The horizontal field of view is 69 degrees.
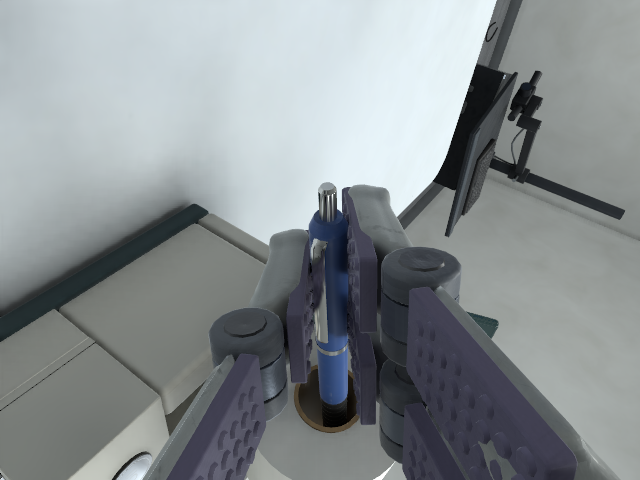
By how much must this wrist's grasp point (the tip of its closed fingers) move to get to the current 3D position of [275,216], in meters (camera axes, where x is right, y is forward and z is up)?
(-0.037, 0.227, 0.029)

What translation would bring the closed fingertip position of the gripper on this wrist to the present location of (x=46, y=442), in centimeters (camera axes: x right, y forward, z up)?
(-9.4, 2.7, -5.6)

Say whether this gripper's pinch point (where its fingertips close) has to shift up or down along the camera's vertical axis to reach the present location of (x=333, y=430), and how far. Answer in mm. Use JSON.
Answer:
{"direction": "down", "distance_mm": 54}

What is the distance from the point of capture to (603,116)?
3445mm

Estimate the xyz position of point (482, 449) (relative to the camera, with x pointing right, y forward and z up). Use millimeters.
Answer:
(21, 61, -27)

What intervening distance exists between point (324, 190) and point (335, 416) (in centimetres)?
9.9

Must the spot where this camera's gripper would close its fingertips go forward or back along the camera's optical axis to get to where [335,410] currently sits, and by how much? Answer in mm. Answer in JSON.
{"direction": "forward", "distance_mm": 39}

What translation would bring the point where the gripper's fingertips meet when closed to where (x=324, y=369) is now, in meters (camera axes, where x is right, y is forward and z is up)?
(-0.001, 0.022, -0.030)

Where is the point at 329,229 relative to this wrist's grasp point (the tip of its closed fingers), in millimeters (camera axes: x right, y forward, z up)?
(-1, -18, 14)

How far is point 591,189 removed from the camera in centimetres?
374.7

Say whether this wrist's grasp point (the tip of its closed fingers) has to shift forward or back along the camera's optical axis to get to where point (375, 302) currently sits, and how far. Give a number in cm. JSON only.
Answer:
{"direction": "back", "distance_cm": 3.3}

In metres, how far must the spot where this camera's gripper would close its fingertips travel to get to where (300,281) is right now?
0.02

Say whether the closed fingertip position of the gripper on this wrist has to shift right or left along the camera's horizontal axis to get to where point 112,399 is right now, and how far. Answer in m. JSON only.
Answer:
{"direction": "left", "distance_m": 0.078}

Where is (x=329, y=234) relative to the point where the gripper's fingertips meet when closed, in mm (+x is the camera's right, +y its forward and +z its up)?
(-1, -17, 13)

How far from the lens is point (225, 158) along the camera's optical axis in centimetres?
27.5

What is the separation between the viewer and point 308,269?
119mm

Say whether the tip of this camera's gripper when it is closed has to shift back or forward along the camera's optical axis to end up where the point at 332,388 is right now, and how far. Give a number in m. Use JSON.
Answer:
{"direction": "forward", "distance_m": 0.028}

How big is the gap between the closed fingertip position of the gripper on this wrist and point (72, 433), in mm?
107
